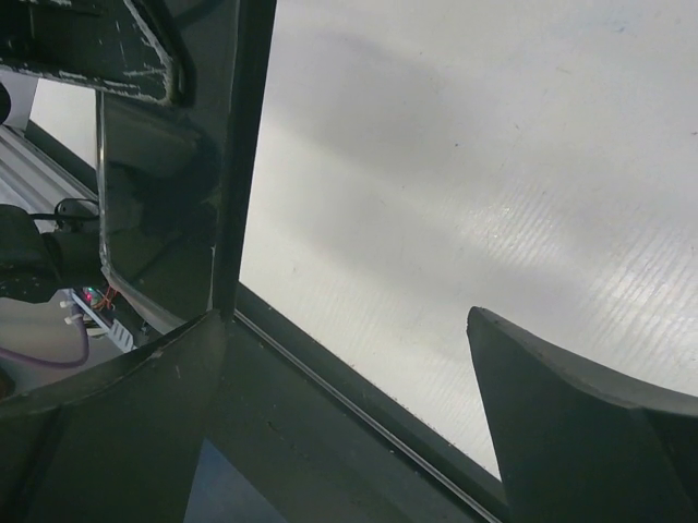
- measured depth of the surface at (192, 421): 11.7 centimeters
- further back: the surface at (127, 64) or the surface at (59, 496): the surface at (127, 64)
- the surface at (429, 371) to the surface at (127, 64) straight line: 28.2 centimeters
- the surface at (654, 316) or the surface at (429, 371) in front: the surface at (654, 316)
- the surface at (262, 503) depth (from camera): 41.4 centimeters
